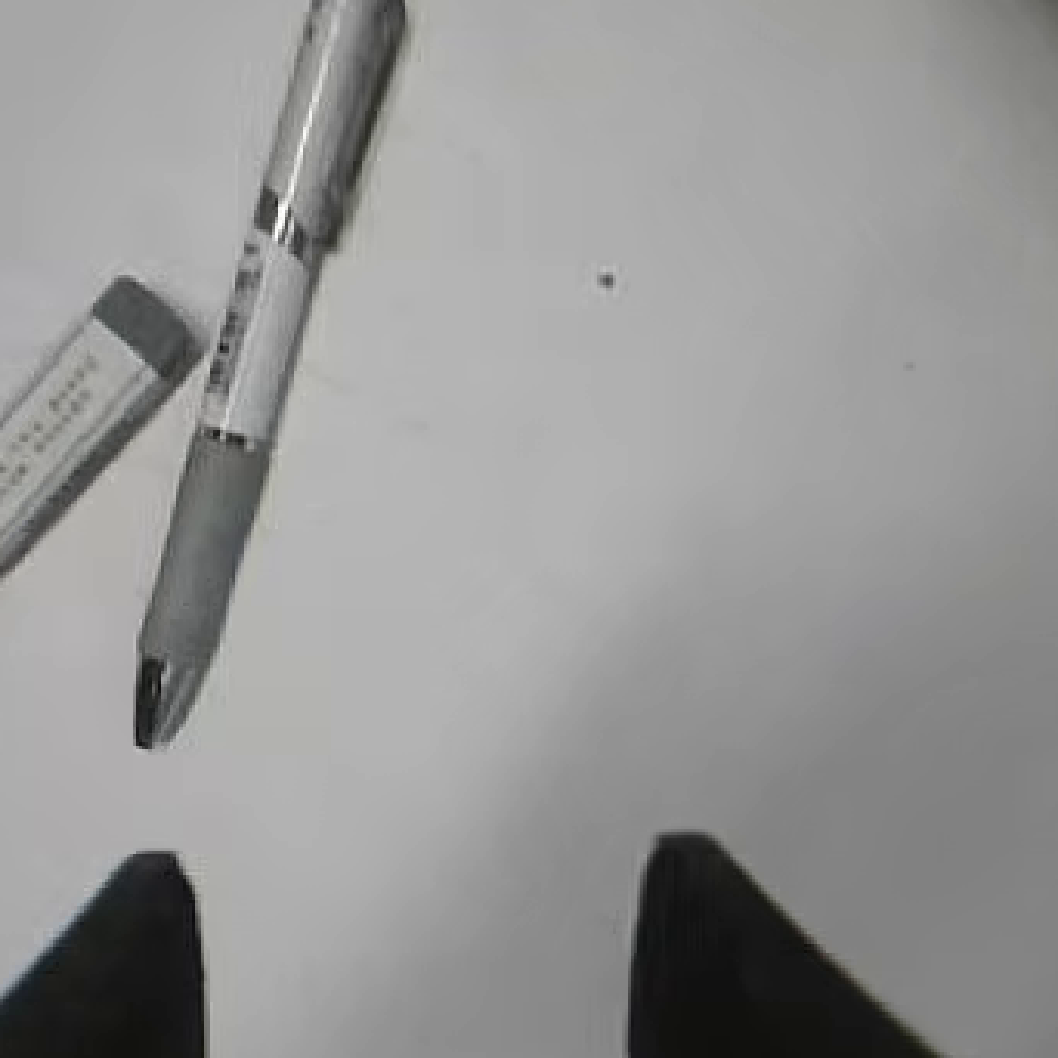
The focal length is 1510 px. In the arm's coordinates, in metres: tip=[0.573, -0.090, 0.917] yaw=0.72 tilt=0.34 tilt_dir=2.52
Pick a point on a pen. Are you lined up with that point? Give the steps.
Pen: at (357, 10)
Spot straight below the gripper: (473, 719)
Gap right in the picture ~ -0.020 m
Gap up in the picture ~ 0.120 m
Picture right, in the arm's axes = (cos(yaw), sin(yaw)) = (cos(0.72), sin(0.72)) = (0.752, 0.659)
Picture up, in the arm's axes = (-sin(yaw), cos(yaw)) = (-0.659, 0.752)
Move = gap right * picture right + gap up * picture up = -0.020 * (0.752, 0.659) + 0.120 * (-0.659, 0.752) = (-0.094, 0.077) m
Goal = tip + move = (0.573, -0.090) + (-0.094, 0.077) = (0.479, -0.013) m
Length of the move = sqrt((-0.094)**2 + 0.077**2) = 0.122 m
Lined up (within 0.02 m)? 0.122 >= 0.02, so no
